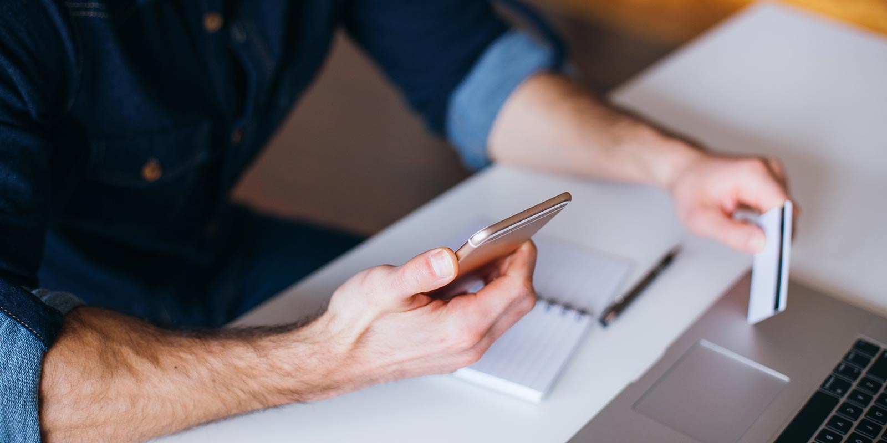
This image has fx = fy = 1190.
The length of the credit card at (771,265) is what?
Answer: 0.085 m.
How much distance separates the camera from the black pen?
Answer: 0.877 m.
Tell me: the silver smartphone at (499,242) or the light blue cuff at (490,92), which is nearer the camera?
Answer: The silver smartphone.
